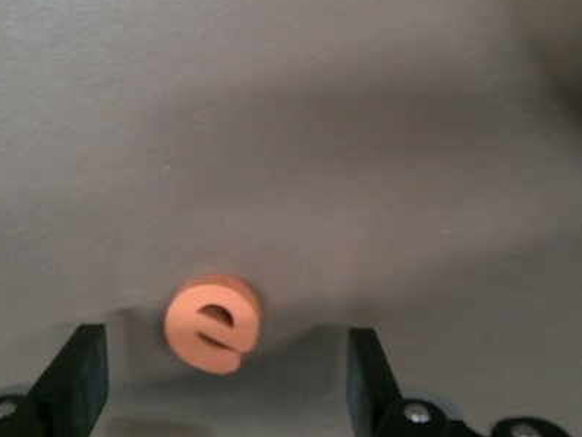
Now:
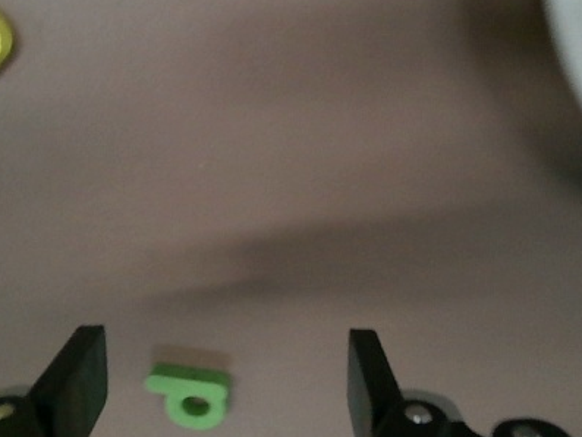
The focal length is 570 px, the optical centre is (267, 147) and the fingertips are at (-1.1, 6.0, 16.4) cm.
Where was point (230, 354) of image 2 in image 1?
[211, 430]
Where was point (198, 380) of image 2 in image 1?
out of view
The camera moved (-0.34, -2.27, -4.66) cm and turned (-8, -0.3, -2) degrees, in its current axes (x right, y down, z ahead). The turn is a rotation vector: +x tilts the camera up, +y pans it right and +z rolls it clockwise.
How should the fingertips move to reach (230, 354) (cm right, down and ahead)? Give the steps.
Same point in image 1: (211, 430)
Lens distortion: small
Without the rotation = (211, 430) rotated by (8, 0.3, 2) degrees = (209, 335)
Parallax in x = 209 - 230 = -21 px
Pixels from centre = 209 - 267 = -58 px
Depth = (focal length * move right - pixels from centre * move ahead) / parallax = (570 * (-0.34) - (-58) * (-4.66)) / (-21) = (-193.8 - 270.28) / (-21) = -464.08 / (-21) = 22.1 cm
Right of the camera = (x - centre x) * depth / focal length = (230 - 267) * 22.1 / 570 = -1.4 cm
Down from the camera = (y - centre y) * depth / focal length = (354 - 147) * 22.1 / 570 = 8.0 cm
Offset = (right, down, depth) - fingertips = (-1.4, 8.0, 22.1) - (-1.1, 6.0, 16.4) = (-0.3, 2.0, 5.7) cm
Would the fingertips close on that exact spot? no
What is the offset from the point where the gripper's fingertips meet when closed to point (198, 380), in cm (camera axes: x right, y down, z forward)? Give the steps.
Same point in image 1: out of view, so can't triangulate
Estimated depth ~ 22.0 cm
Right of the camera = (x - centre x) * depth / focal length = (198 - 267) * 22.0 / 570 = -2.7 cm
Down from the camera = (y - centre y) * depth / focal length = (380 - 147) * 22.0 / 570 = 9.0 cm
Offset = (right, down, depth) - fingertips = (-2.7, 9.0, 22.0) - (-1.1, 6.0, 16.4) = (-1.6, 3.0, 5.6) cm
Would the fingertips close on that exact spot? no
